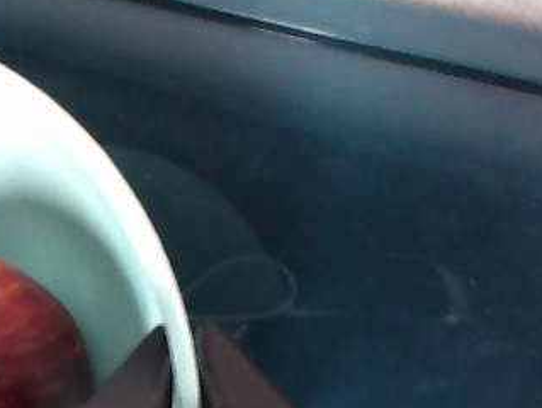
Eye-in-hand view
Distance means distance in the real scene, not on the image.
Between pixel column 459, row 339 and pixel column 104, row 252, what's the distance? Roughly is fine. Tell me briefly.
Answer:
It comes to 0.07 m.
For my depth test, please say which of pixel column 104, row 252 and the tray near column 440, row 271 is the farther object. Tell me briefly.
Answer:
Probably the tray near column 440, row 271.
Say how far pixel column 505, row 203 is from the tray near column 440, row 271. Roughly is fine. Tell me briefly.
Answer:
Around 0.02 m.
